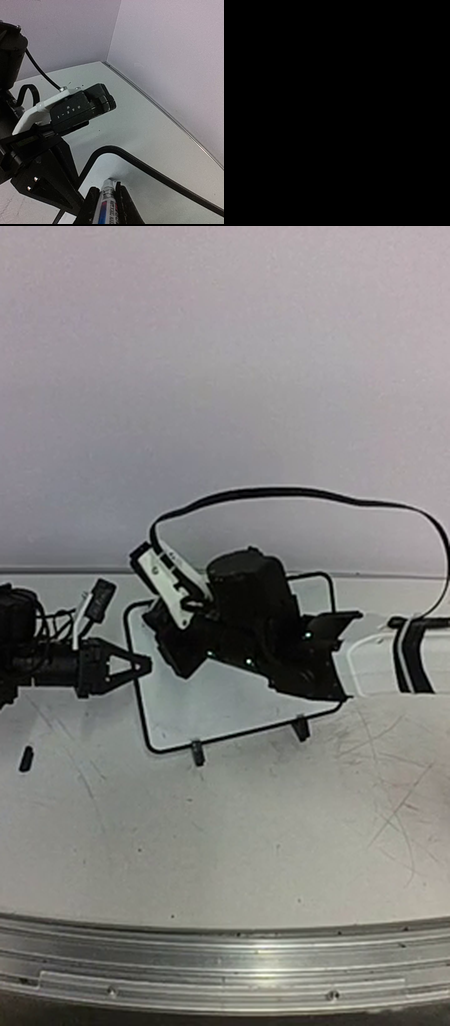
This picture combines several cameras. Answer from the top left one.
more distant: the surface at (102, 85) or the white marker near (108, 201):
surface at (102, 85)
the surface at (159, 19) distance from viewpoint (cm):
45.2
the surface at (205, 103) distance to camera (cm):
43.5
